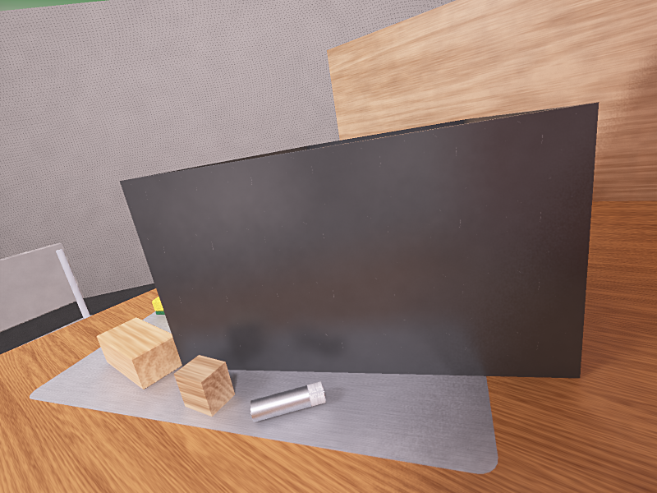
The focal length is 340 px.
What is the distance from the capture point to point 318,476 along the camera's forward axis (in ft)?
0.799

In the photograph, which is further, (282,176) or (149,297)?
(149,297)

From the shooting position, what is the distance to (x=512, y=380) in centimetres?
30.1

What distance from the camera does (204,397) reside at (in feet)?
1.023

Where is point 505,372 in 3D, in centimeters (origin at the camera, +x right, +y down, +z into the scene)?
(15.8, 11.2, 30.4)

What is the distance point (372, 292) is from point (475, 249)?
94 millimetres

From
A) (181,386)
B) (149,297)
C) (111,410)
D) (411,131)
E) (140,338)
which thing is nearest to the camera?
(181,386)

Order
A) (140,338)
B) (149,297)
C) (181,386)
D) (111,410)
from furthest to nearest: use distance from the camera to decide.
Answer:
(149,297), (140,338), (111,410), (181,386)

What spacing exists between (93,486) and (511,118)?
41.8cm

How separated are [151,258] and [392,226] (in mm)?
251

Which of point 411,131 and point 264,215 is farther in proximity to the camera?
point 411,131

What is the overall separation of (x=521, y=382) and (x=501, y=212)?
0.153 m

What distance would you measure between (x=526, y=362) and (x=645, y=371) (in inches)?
3.71

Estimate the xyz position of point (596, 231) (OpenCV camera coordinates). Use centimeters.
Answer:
(46.9, -2.7, 59.7)

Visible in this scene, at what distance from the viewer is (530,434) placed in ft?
0.815

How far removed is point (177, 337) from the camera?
385mm

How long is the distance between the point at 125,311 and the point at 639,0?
108.6cm

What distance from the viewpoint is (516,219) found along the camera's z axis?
0.855 feet

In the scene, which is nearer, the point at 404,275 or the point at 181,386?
the point at 404,275

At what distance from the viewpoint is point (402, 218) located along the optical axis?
0.281m

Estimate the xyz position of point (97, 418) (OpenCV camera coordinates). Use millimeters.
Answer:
(-231, 172, 341)

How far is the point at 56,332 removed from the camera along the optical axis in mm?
559

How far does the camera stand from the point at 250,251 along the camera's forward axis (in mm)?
326
